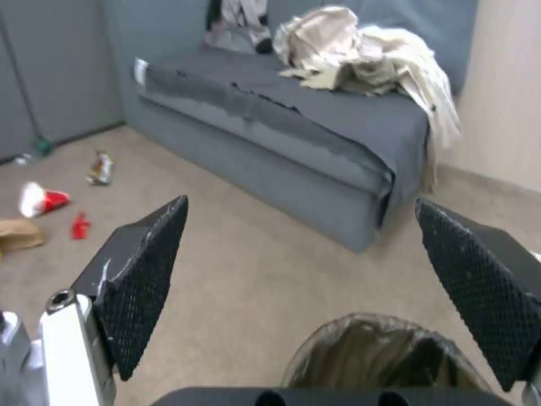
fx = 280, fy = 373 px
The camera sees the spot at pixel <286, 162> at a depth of 0.912 m.
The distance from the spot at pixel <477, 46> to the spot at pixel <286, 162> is 0.895 m.
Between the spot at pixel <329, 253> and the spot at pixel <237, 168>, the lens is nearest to the spot at pixel <329, 253>.
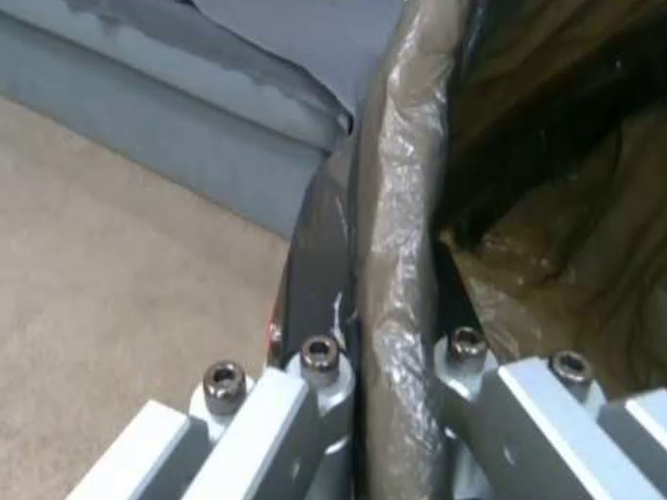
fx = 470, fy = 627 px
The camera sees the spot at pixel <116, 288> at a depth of 0.751 m.
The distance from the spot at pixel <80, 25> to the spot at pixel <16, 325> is 0.453 m.
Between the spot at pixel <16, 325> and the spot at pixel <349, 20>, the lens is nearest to the spot at pixel <16, 325>.
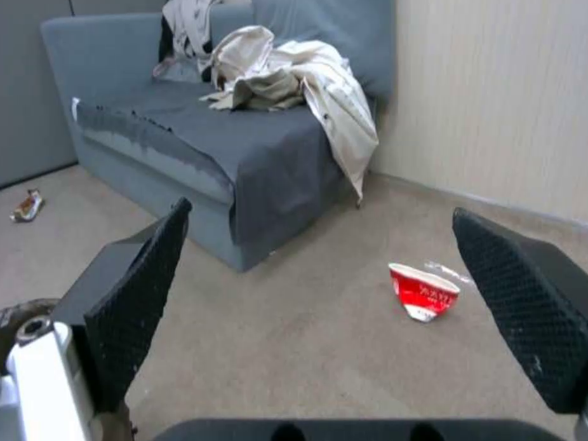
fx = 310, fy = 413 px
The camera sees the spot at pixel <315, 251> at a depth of 0.963 m.
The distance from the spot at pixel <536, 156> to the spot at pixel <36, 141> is 2.213 m.
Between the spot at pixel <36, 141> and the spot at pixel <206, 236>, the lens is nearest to the spot at pixel <206, 236>.
